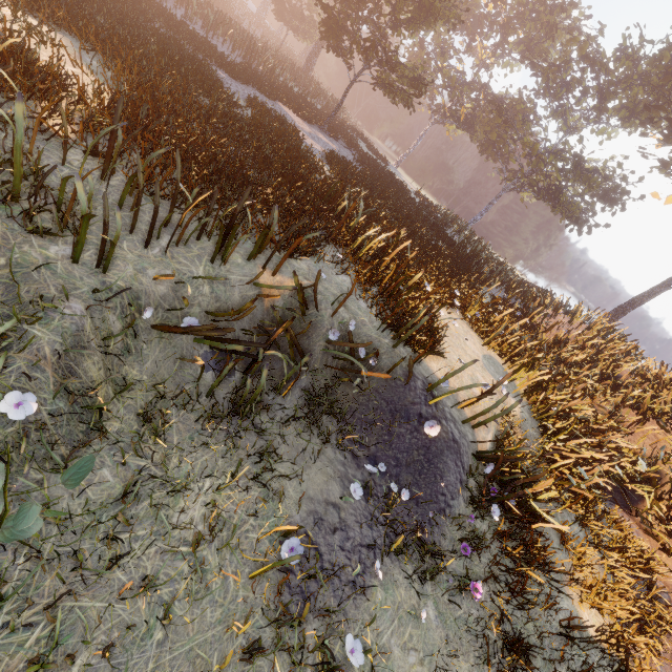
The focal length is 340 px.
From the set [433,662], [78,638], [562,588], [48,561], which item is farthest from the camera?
[562,588]

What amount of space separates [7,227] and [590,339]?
1853cm

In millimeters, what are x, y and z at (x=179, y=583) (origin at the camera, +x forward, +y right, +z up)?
(3189, -1490, -2347)

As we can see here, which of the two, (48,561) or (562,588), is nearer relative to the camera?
(48,561)

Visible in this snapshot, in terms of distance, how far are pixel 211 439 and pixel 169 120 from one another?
671 centimetres

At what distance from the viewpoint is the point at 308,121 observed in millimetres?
19156

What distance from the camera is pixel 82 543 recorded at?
3.00 m

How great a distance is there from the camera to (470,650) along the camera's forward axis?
14.8 feet

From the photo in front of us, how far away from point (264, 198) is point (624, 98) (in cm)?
3335

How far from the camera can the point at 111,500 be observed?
131 inches

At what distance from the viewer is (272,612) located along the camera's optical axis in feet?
11.4

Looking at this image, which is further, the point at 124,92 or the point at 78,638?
the point at 124,92

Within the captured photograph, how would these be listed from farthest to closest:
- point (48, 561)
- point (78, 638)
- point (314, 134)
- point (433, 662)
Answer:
point (314, 134) → point (433, 662) → point (48, 561) → point (78, 638)

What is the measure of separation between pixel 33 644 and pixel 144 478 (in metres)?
1.36

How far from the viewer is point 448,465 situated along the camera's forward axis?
18.8 ft

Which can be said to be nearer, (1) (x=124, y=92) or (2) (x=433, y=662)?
(2) (x=433, y=662)

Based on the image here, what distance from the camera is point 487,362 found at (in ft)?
31.3

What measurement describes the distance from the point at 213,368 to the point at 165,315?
1088 millimetres

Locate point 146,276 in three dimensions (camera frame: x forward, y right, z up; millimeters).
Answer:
(4176, -2355, 737)

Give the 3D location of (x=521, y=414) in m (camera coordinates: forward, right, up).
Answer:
(8.78, 4.84, -2.04)

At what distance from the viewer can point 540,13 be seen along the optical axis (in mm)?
30672

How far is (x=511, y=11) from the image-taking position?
1203 inches

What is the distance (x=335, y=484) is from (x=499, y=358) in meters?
7.63
